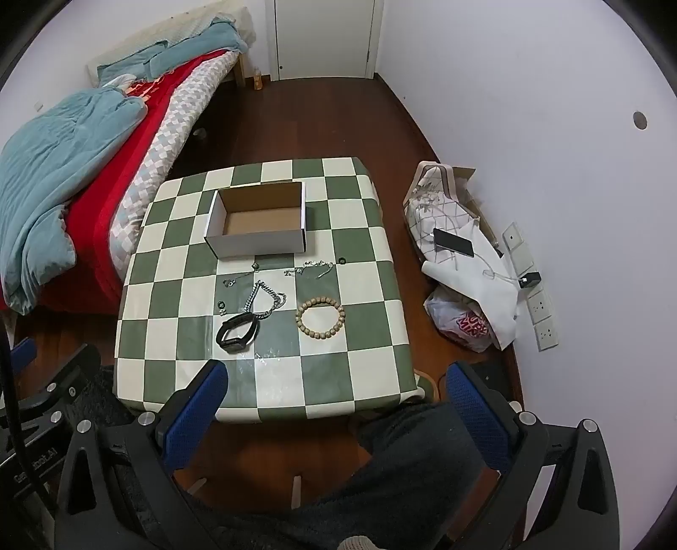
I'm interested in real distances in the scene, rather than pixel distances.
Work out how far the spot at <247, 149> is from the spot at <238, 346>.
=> About 1306 millimeters
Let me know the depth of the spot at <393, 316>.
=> About 448 millimeters
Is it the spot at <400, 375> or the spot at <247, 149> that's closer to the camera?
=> The spot at <400, 375>
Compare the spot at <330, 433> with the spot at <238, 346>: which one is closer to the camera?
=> The spot at <238, 346>
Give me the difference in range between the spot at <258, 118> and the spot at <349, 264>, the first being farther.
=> About 970 millimeters
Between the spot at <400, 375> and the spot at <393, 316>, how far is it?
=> About 104 millimeters
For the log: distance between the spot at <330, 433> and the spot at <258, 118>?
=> About 1845 millimeters
